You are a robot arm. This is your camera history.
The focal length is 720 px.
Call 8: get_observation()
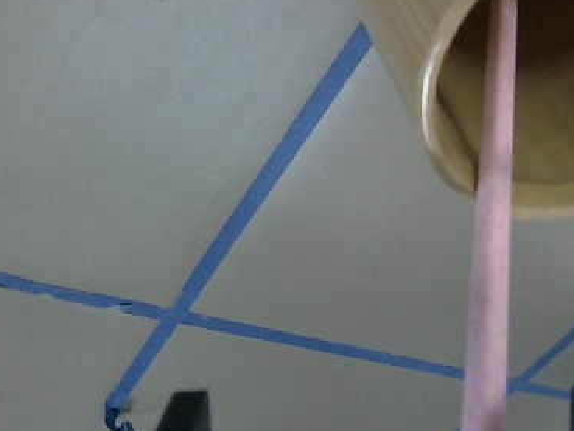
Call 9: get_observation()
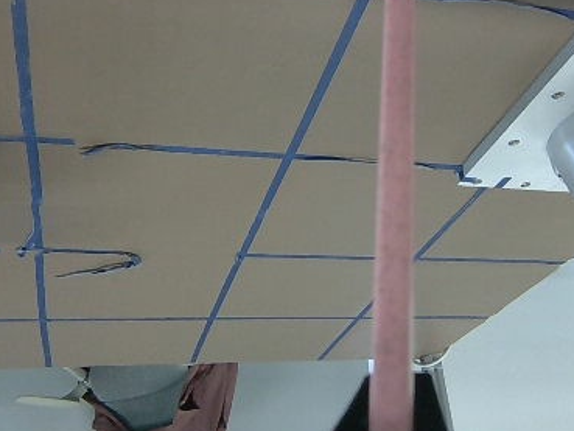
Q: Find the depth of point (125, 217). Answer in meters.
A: 0.806
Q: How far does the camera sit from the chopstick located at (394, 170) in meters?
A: 0.149
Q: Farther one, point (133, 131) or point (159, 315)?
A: point (159, 315)
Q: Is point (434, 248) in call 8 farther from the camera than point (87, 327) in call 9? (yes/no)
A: no
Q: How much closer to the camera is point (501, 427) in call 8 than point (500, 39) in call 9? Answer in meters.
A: 0.453
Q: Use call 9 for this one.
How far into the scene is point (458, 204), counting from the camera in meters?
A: 0.847
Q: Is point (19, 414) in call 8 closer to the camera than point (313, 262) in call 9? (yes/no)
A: yes
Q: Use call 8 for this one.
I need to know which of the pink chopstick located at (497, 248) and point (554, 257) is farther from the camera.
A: point (554, 257)
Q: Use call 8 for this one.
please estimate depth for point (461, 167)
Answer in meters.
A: 0.157
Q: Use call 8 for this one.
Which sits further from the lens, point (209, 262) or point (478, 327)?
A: point (209, 262)
